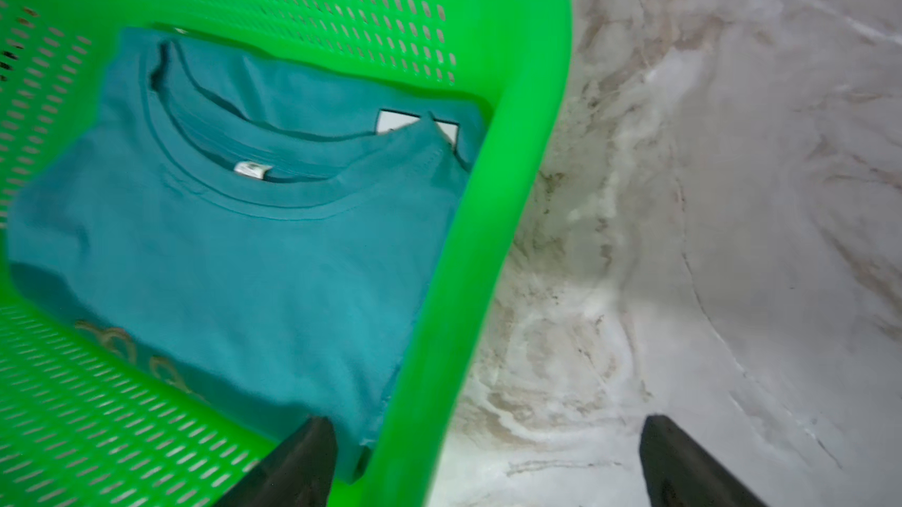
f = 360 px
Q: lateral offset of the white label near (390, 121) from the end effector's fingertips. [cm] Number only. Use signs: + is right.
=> -5.6
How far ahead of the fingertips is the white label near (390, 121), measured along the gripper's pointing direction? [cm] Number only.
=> 13.4
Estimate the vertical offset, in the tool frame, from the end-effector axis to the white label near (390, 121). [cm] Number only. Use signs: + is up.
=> 5.2
